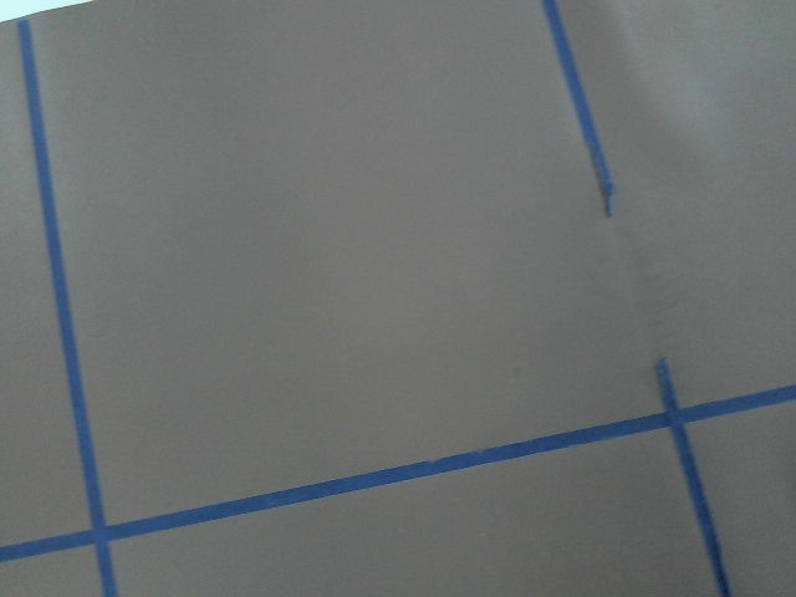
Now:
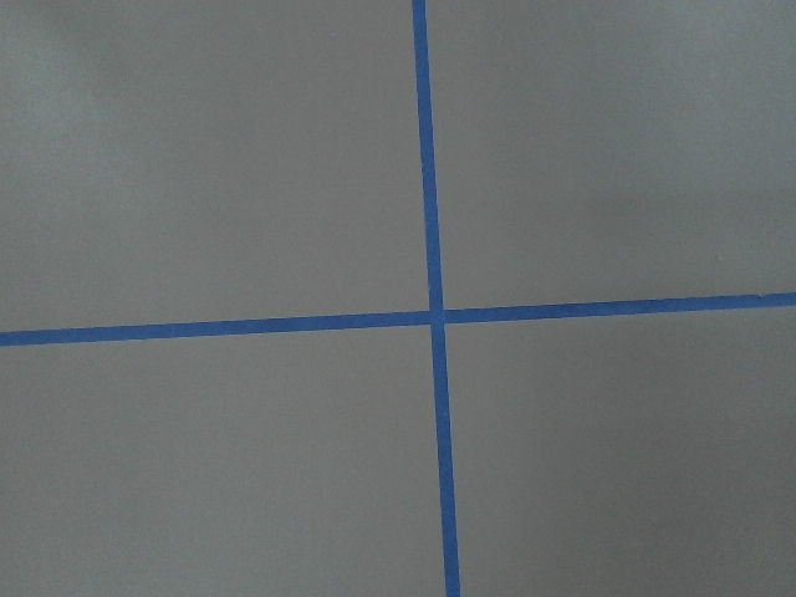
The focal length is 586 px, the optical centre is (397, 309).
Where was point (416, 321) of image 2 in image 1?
[79, 542]
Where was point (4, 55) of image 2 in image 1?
out of view
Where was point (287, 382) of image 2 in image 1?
out of view
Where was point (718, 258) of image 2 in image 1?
[384, 427]
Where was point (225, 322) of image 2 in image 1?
out of view
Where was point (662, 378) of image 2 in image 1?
[338, 567]
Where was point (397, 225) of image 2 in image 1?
[50, 444]
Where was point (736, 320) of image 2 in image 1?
[410, 492]
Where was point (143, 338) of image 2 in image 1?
out of view
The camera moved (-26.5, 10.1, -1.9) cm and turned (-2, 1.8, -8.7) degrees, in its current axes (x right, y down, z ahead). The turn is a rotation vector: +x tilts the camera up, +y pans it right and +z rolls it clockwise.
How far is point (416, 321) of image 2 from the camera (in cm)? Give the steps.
Same point in image 1: (79, 542)
Lens distortion: small
Corrected for the turn = (79, 542) rotated by (2, -1.8, 8.7) degrees = (28, 471)
Parallax in x = 28 - 416 = -388 px
Pixels from centre = 28 - 397 = -369 px
Depth = (focal length × move right - pixels from centre × move ahead) / parallax = (586 × (-26.5) - (-369) × (-1.9)) / (-388) = (-15529 - 701.1) / (-388) = -16230.1 / (-388) = 41.8 cm
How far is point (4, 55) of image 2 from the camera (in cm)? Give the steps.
Same point in image 1: out of view, so can't triangulate
Estimated depth ≈ 42.7 cm
